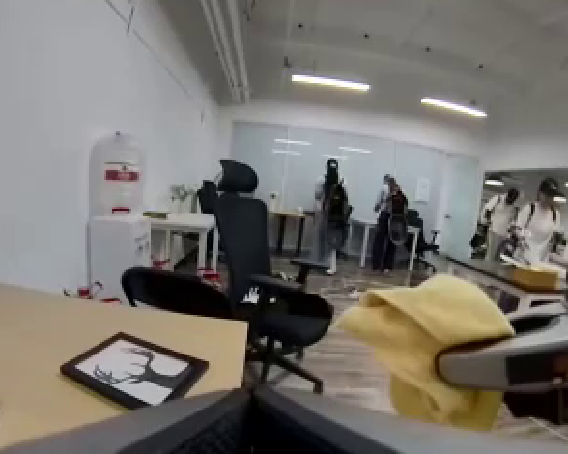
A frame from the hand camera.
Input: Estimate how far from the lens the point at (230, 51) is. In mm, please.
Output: 3260 mm from the camera.
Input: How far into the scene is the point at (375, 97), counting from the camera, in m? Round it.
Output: Roughly 4.97 m.
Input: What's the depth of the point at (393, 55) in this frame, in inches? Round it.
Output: Estimated at 173 in.
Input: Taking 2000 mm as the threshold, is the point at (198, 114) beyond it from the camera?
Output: yes
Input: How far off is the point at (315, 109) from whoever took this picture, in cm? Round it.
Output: 495 cm, roughly.
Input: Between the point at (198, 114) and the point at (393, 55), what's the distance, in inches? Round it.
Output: Just about 129 in.
